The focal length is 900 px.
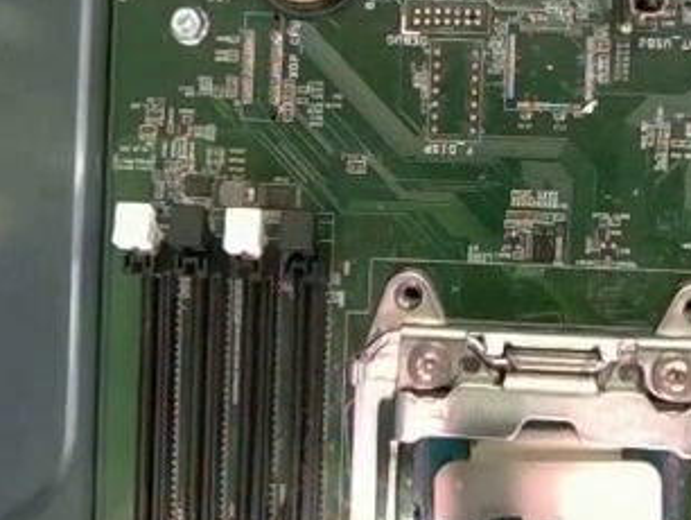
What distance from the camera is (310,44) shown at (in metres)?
0.177

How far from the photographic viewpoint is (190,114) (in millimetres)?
182

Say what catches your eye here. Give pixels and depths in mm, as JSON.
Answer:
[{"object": "cpu cover", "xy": [536, 412], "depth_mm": 168}]

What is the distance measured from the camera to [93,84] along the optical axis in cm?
18.0

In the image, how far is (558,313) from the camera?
0.173 meters

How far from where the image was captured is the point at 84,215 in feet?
0.592

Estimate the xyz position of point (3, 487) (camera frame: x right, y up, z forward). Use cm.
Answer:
(-5.8, -3.8, 16.0)

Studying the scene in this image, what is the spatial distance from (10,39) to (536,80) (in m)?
0.095

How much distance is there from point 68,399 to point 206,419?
2.7 cm

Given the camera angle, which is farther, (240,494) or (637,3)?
(240,494)

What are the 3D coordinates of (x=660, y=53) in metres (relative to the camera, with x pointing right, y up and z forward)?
(0.061, 0.040, 0.167)

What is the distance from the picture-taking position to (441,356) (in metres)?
0.172

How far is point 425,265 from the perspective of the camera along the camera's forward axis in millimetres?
177

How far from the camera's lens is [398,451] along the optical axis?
0.579 ft

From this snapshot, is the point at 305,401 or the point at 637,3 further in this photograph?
the point at 305,401

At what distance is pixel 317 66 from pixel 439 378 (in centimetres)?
6.5

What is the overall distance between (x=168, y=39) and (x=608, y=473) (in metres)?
0.120
